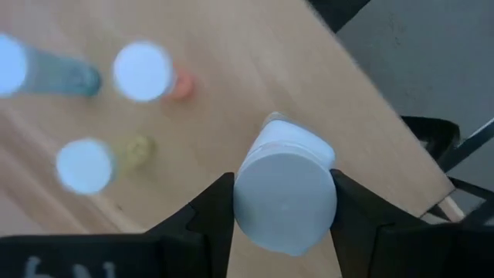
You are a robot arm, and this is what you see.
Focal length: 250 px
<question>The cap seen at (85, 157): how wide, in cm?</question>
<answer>~2.7 cm</answer>
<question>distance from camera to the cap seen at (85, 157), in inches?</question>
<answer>~4.5 in</answer>
